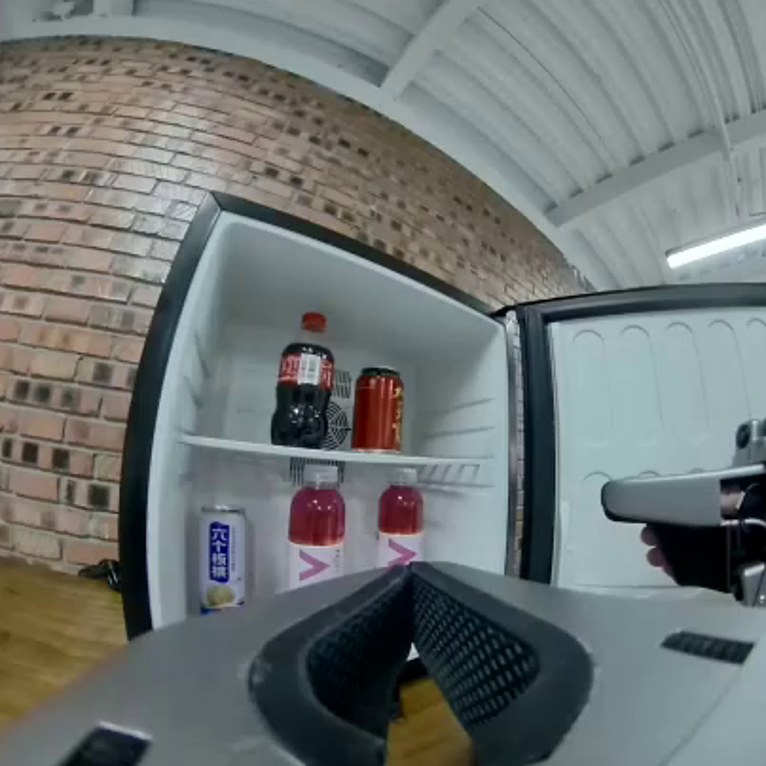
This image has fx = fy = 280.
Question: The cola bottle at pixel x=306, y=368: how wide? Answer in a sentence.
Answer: The breadth of the cola bottle at pixel x=306, y=368 is about 2.3 inches.

